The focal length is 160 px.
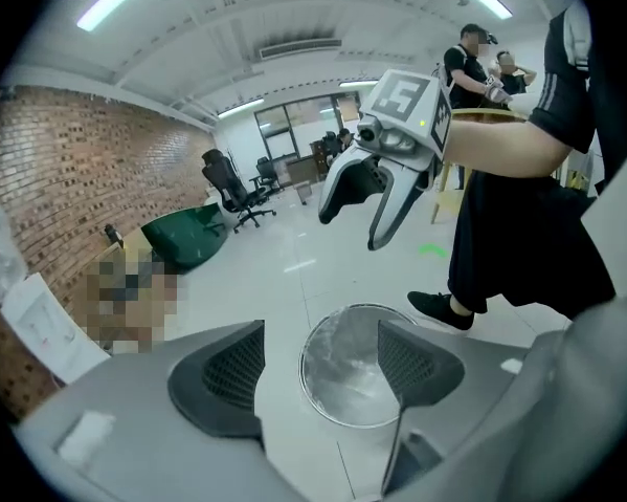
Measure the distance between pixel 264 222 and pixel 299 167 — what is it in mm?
2243

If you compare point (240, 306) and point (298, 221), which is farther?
point (298, 221)

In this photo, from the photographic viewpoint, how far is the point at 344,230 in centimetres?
133.2

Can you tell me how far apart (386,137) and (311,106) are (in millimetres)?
5072

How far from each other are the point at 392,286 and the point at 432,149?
0.704 metres

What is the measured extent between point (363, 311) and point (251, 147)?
189.84 inches

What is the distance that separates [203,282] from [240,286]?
0.499m

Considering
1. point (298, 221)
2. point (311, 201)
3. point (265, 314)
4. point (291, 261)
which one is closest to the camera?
point (265, 314)

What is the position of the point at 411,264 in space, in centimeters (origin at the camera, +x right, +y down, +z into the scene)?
(53.9, 7.7, 78.0)

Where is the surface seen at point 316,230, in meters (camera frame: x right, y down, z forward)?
(0.029, -0.200, 1.490)

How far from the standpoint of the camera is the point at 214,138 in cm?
337.8

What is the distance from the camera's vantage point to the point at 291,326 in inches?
27.11

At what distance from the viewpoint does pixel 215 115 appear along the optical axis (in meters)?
2.814

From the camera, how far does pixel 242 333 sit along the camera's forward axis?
0.222 feet

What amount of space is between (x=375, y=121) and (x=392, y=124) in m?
0.020

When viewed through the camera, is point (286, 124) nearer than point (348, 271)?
No

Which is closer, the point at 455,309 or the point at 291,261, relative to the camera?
the point at 455,309

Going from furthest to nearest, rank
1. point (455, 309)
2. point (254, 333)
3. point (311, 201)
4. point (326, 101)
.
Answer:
1. point (326, 101)
2. point (311, 201)
3. point (455, 309)
4. point (254, 333)

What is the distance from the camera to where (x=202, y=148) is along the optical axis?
2.835 metres

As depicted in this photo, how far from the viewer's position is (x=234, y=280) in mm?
1146

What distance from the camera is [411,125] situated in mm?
109

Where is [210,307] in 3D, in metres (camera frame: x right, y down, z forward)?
(-0.697, 0.384, 0.944)

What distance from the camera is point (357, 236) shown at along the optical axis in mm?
1193
